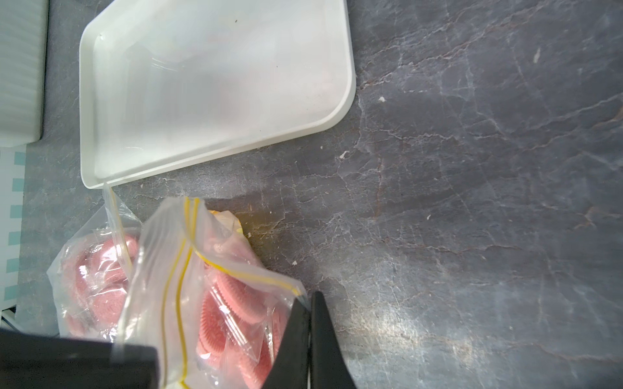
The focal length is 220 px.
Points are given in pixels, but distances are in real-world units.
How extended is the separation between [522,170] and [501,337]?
0.306 feet

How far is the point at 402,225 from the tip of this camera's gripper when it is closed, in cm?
9.4

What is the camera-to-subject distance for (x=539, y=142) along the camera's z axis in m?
0.126

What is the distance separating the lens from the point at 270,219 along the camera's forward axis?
0.202 meters

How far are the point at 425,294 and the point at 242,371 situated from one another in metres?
0.137

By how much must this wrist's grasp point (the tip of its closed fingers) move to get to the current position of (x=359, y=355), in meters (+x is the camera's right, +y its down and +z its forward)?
(0.040, 0.066, 0.068)

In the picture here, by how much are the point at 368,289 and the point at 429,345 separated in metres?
0.048

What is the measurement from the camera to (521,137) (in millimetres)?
129

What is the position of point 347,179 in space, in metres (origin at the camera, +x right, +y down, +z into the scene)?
(0.033, -0.007, 0.173)

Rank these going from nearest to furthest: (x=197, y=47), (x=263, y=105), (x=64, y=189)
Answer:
(x=263, y=105) → (x=197, y=47) → (x=64, y=189)

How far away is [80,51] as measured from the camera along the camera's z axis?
0.325 m

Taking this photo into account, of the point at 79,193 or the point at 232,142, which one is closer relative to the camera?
the point at 232,142

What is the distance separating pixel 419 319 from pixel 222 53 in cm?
28.3

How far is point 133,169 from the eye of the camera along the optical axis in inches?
11.59

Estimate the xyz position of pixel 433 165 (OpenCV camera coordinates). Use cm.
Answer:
(8.7, -1.5, 14.8)

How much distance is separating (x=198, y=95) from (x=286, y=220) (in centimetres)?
16.7

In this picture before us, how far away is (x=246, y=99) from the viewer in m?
0.215

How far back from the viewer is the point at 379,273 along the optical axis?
0.160m

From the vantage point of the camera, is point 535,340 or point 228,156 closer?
point 535,340

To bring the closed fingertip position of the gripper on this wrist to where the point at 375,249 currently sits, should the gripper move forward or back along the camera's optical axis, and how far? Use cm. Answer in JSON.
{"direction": "forward", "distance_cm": 6.6}

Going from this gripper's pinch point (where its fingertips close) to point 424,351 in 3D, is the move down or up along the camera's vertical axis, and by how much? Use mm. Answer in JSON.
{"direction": "down", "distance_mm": 51}

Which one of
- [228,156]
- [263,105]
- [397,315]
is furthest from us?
[228,156]

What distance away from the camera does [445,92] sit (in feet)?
0.482

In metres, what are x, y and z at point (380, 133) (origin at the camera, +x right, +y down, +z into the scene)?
(0.056, -0.038, 0.164)

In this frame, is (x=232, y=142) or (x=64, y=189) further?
(x=64, y=189)

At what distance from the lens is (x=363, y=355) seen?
6.36 inches

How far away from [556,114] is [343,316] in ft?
0.591
